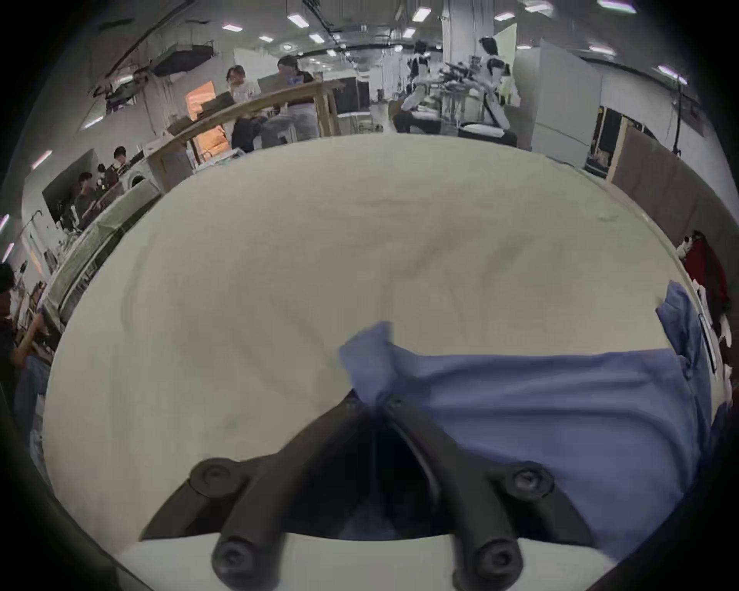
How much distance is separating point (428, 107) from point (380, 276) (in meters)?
3.758

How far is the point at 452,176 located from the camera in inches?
12.66

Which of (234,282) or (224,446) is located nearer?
(224,446)

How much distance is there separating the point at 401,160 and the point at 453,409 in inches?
16.88

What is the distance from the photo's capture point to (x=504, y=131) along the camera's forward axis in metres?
1.745

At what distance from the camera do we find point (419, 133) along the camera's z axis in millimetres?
2565

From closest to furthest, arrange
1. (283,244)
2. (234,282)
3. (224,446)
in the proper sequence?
(224,446) → (234,282) → (283,244)

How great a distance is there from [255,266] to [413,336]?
16.5 centimetres

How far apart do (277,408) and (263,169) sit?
538 mm

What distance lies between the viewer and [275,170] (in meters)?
0.410

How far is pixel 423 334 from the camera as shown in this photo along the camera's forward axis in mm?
144

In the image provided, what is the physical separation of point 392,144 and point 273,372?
1.917 ft

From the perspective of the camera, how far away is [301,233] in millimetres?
228

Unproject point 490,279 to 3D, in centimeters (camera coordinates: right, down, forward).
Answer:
(10.4, -1.5, 17.1)

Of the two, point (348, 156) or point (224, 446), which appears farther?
point (348, 156)

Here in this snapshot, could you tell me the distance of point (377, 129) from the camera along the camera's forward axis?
2.941 m

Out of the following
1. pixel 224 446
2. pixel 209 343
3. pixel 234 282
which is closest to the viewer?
pixel 224 446

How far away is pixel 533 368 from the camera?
0.360 feet

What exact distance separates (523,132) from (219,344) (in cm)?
349.2

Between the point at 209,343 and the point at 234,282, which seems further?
the point at 234,282

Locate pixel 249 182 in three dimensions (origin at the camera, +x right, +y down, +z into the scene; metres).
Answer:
(-0.257, -0.244, 0.383)

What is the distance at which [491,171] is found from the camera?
354 millimetres

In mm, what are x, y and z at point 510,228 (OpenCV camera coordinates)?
(167, -81, 220)
